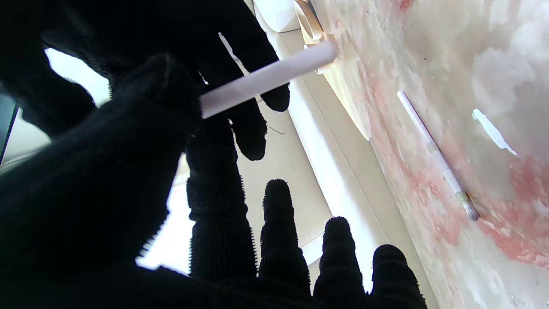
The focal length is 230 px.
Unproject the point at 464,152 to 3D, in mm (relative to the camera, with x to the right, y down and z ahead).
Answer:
(165, -5, 206)

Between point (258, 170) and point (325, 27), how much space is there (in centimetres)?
43.4

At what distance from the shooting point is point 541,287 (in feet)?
0.53

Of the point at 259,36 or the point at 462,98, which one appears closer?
the point at 259,36

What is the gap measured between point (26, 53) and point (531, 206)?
283 mm

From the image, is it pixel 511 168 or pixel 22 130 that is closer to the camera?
pixel 511 168

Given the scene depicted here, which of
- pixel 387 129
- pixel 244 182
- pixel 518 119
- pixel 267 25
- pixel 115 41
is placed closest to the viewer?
pixel 115 41

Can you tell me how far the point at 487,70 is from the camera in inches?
6.05

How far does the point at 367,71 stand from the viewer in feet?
1.32

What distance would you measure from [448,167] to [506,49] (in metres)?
0.13

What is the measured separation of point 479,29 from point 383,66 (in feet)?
0.62

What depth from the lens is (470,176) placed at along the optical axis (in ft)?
0.68

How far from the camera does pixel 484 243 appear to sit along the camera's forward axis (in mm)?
215

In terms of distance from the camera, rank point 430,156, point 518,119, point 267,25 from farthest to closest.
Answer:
point 267,25, point 430,156, point 518,119

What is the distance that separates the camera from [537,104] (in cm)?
12.6

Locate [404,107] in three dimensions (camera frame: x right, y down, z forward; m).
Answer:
(0.161, -0.065, 0.297)

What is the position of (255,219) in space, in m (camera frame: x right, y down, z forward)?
(-0.048, 0.135, 0.524)

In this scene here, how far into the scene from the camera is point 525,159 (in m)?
0.15

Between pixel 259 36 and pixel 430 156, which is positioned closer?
pixel 259 36

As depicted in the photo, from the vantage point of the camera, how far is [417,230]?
39.7 centimetres

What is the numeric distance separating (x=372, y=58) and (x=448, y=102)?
190mm

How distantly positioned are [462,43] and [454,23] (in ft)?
0.05

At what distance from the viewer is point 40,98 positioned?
83 millimetres
